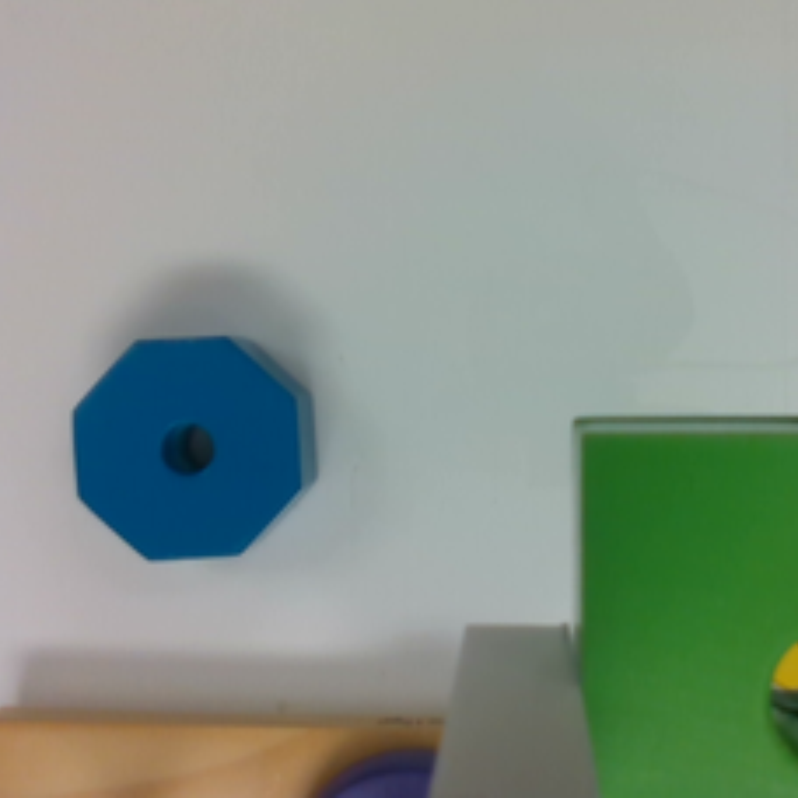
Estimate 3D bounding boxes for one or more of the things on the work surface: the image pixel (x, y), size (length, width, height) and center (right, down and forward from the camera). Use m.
blue octagonal block: [190, 446], [0.072, 0.069, 0.028], [-0.062, 0.014, 0.368] m

